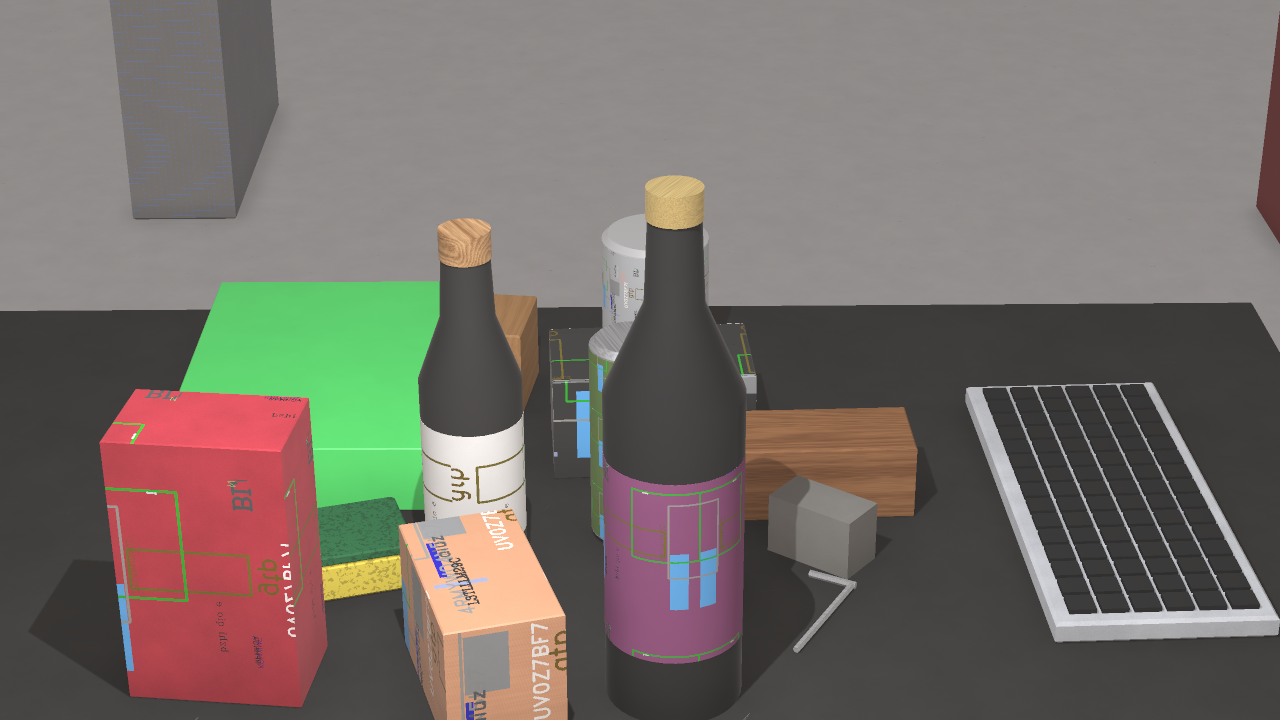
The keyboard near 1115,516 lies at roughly 145cm from the camera.
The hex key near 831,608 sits 138cm from the camera.
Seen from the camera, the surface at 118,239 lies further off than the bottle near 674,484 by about 289cm.
